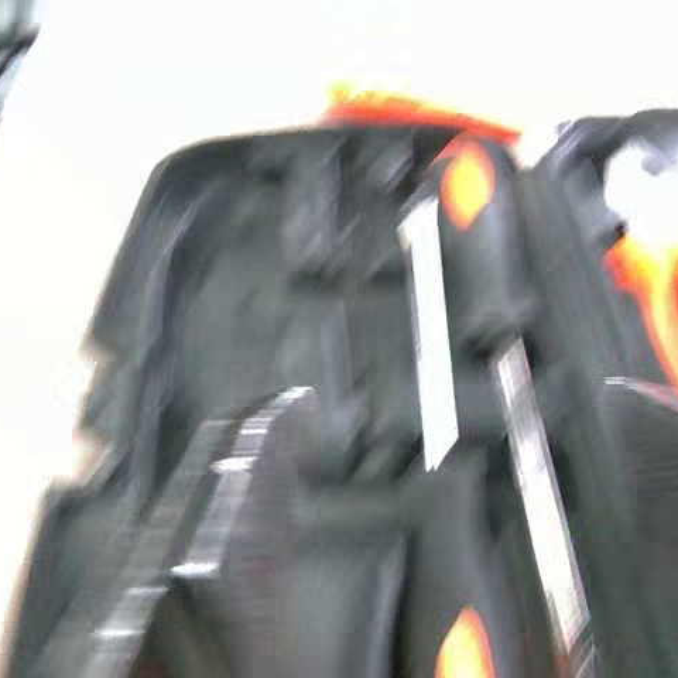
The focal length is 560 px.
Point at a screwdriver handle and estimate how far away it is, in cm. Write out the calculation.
Location: (488, 288)
Edges: (442, 250), (517, 238)
Span in pixels = sqrt((517 - 442)^2 + (250 - 238)^2) = 76 px
Real span ≈ 2.5 cm
Depth = focal length * real span / span in pixels = 560 * 2.5 / 76 = 18.4 cm
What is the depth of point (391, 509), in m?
0.143
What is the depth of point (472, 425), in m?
0.151
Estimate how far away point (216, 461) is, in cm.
7.0
